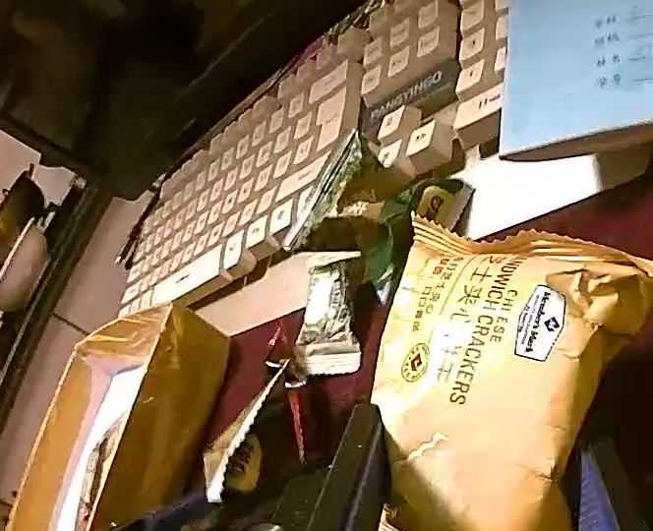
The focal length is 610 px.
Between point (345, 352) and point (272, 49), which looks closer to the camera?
point (345, 352)

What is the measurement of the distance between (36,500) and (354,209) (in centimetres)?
39.9

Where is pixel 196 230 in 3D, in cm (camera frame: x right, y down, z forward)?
(-8.8, -2.3, 39.8)

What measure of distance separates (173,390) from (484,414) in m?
0.23

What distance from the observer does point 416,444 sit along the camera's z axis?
0.11 m

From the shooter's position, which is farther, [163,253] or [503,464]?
[163,253]

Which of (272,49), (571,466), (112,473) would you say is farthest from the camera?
(272,49)

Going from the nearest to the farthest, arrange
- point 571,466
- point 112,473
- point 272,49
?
point 571,466, point 112,473, point 272,49

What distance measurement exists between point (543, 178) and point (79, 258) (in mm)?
1145

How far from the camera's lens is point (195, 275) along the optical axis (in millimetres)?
366

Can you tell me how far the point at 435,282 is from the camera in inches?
4.75

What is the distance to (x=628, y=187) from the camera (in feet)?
0.53

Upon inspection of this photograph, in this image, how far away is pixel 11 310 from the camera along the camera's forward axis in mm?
1124

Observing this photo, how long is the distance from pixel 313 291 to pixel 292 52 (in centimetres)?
22.3

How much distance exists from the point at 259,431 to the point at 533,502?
5.21 inches

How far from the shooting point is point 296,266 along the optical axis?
30.4 cm

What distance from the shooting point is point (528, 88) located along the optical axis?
16.7cm

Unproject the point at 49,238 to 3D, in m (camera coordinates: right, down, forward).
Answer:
(-0.635, -0.058, 1.271)

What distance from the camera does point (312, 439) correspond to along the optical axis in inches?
8.46

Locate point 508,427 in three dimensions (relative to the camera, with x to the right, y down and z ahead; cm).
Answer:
(3.1, 2.8, 9.9)

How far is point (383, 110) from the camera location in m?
0.28

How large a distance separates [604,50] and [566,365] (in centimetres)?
10.6

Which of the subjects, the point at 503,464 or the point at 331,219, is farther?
the point at 331,219
